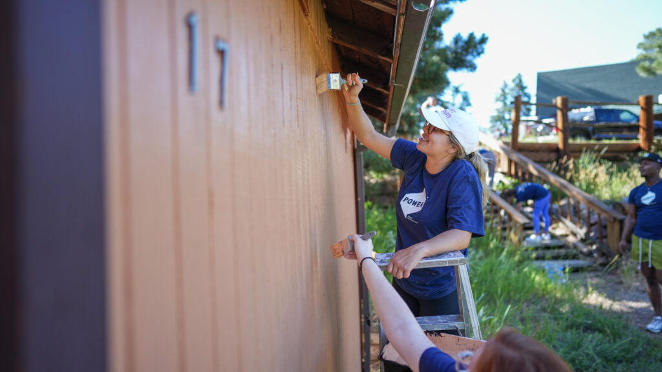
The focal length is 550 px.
The paintbrush at x=331, y=82 measures six centimetres across.
In this image, the depth of the blue t-shirt at x=434, y=212 is roughly one hundred ninety-three centimetres.
